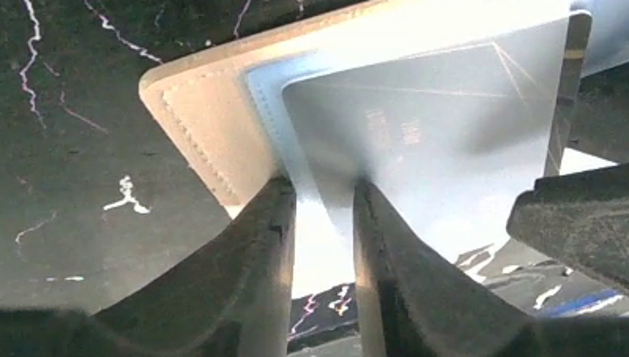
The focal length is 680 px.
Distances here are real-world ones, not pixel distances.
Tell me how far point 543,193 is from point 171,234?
0.271 ft

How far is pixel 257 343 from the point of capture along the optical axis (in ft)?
0.32

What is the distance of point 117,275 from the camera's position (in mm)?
168

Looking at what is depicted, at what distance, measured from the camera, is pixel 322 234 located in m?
0.17

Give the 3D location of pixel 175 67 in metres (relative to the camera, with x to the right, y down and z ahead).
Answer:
(-0.022, -0.018, 0.109)

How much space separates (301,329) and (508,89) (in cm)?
14.4

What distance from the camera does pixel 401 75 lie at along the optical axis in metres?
0.12

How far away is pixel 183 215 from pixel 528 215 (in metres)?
0.07

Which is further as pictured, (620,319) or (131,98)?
(131,98)

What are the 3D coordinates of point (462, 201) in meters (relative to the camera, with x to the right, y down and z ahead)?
(0.036, 0.005, 0.167)

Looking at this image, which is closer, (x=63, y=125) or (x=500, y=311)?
(x=500, y=311)

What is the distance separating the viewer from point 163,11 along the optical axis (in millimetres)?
98

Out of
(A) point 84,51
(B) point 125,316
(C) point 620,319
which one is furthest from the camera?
(A) point 84,51

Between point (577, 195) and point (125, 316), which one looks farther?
point (577, 195)

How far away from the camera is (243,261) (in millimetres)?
98

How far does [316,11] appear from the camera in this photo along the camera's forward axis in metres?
0.11

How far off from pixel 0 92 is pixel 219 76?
3.4 centimetres

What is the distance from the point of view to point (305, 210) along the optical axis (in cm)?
15.6

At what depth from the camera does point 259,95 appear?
120 mm

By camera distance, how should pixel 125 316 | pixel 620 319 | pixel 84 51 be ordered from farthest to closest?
pixel 84 51, pixel 125 316, pixel 620 319

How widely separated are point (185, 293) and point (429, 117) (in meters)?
0.07

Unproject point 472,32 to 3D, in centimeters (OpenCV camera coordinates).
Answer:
(2.8, -2.6, 11.9)
